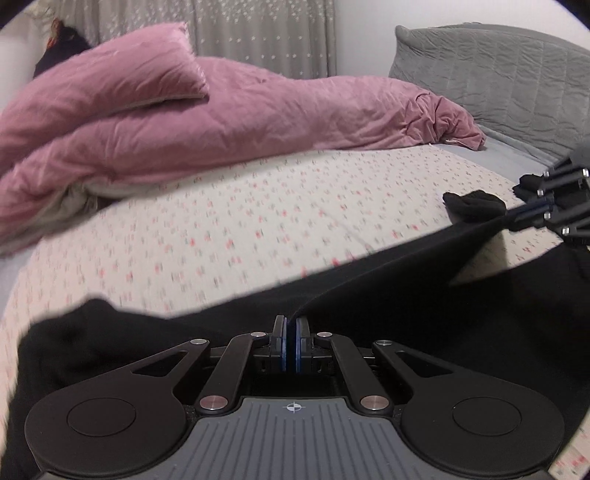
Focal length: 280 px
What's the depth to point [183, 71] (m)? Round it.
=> 0.48 m.
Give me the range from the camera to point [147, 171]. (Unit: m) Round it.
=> 0.51 m.
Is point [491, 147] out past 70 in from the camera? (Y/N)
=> N.
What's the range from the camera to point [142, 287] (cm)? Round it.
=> 31 cm.
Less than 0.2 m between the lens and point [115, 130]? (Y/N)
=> N.
